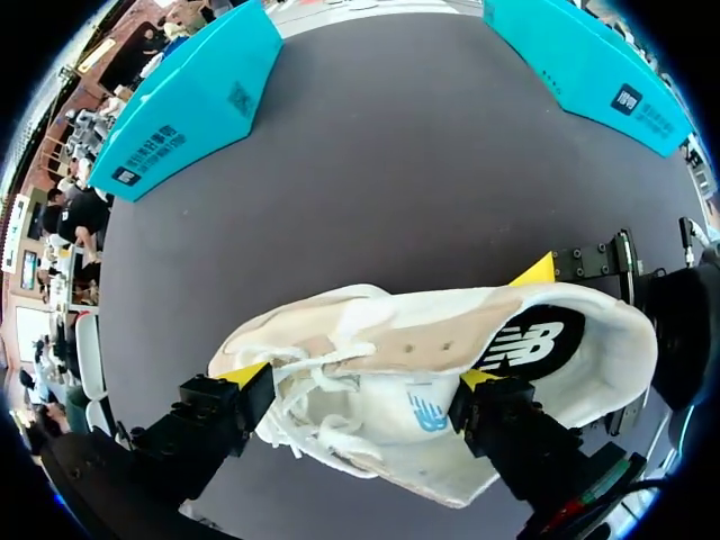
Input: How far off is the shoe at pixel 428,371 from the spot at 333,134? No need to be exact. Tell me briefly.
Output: Around 23 centimeters, point to point.
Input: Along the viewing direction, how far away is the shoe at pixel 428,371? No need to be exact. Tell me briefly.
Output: Approximately 8 centimeters.
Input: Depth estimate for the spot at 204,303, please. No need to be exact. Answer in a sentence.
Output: That's 22 centimeters.
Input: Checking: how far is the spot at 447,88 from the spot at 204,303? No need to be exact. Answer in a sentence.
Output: I get 37 centimeters.
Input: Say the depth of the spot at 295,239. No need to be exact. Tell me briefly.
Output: Around 21 centimeters.
